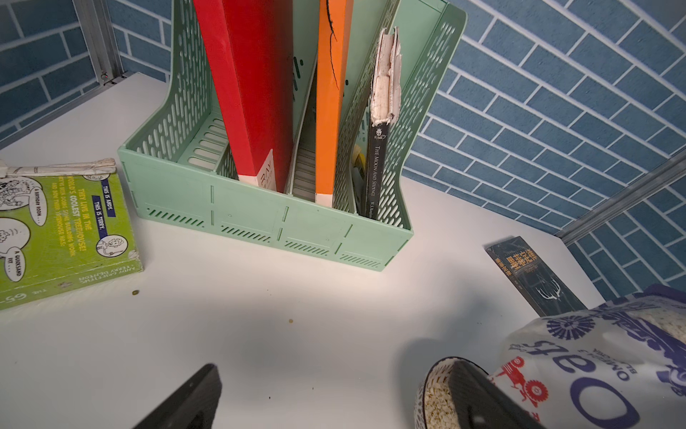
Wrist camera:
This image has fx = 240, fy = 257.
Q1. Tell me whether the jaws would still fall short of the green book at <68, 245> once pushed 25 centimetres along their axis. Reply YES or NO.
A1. NO

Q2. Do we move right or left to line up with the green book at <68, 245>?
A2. left

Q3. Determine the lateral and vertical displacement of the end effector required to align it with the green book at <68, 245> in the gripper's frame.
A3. left 24.3 centimetres, down 2.1 centimetres

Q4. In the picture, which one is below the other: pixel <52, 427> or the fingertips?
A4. pixel <52, 427>

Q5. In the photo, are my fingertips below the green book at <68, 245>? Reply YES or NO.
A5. YES

